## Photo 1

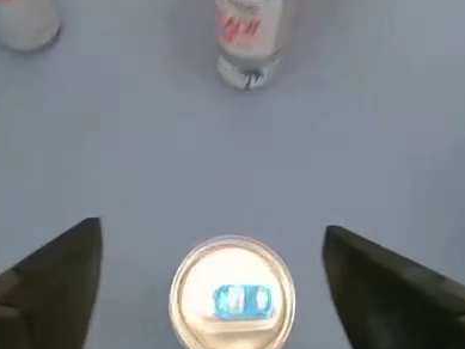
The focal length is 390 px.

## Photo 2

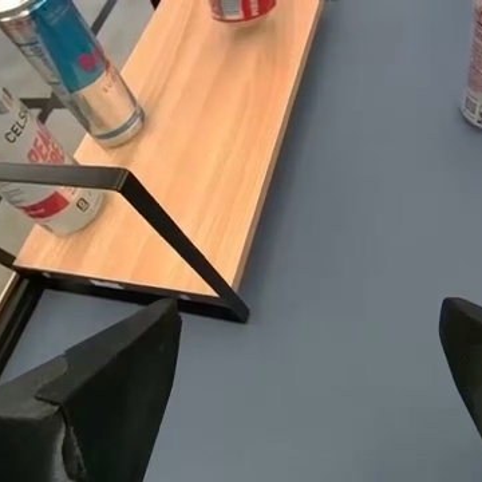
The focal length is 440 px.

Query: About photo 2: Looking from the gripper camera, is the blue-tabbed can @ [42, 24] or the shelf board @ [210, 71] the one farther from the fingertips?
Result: the shelf board
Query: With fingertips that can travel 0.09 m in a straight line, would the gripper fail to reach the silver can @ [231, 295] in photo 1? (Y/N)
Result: N
